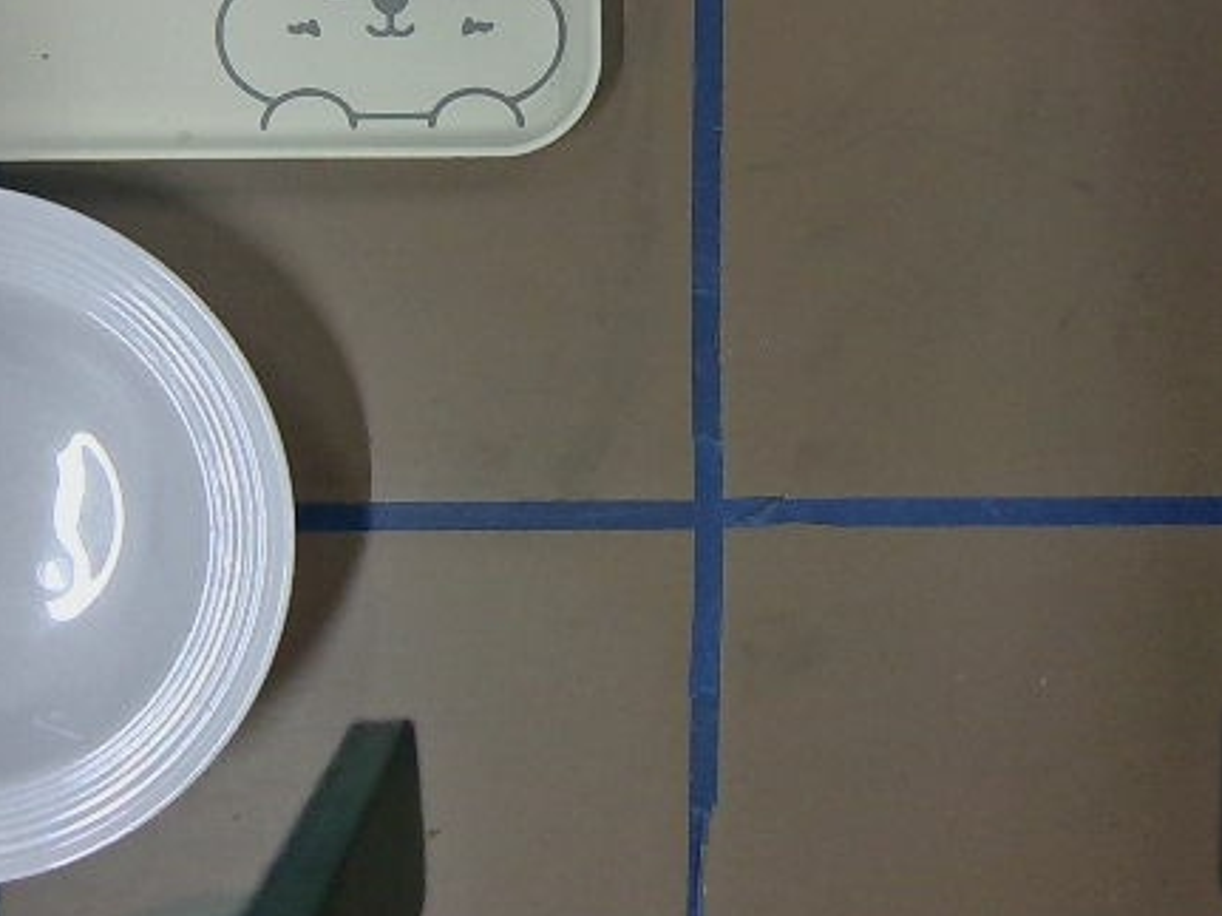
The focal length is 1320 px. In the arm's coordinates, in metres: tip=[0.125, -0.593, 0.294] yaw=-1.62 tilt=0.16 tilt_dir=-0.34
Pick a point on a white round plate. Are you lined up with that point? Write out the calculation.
White round plate: at (49, 500)
Spot straight below the gripper: (713, 473)
Error right in the image ≈ -0.223 m
Error up in the image ≈ -0.004 m
Image right, in the arm's axes = (cos(yaw), sin(yaw)) = (cos(-1.62), sin(-1.62)) = (-0.049, -0.999)
Image up, in the arm's axes = (-sin(yaw), cos(yaw)) = (0.999, -0.049)
Move = error right * image right + error up * image up = -0.223 * (-0.049, -0.999) + (-0.004) * (0.999, -0.049) = (0.007, 0.223) m
Goal = tip + move = (0.125, -0.593) + (0.007, 0.223) = (0.132, -0.370) m
Distance to move = sqrt(0.007^2 + 0.223^2) = 0.223 m
Lined up (within 0.02 m)? 0.223 >= 0.02, so no
